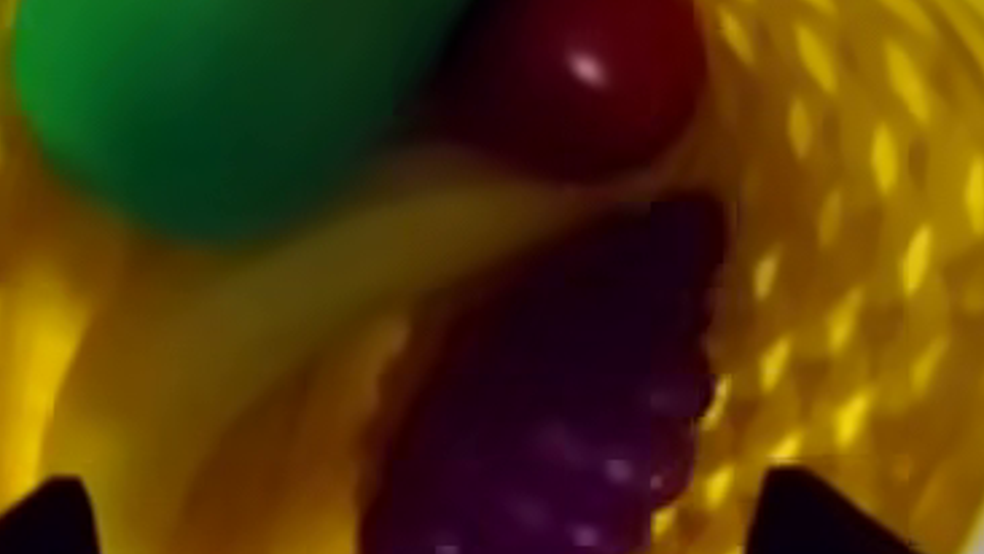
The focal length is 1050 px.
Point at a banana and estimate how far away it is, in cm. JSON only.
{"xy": [176, 367], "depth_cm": 18.8}
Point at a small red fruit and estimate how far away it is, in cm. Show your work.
Position in the image: (571, 90)
Edges: (475, 11), (700, 30)
Span in the image = sqrt((700 - 475)^2 + (30 - 11)^2) = 226 px
Actual span: about 3.8 cm
Distance from the camera = focal length * actual span / span in the image = 1050 * 3.8 / 226 = 17.7 cm
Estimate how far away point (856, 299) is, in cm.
17.8
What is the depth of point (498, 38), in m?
0.171
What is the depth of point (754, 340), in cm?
19.9
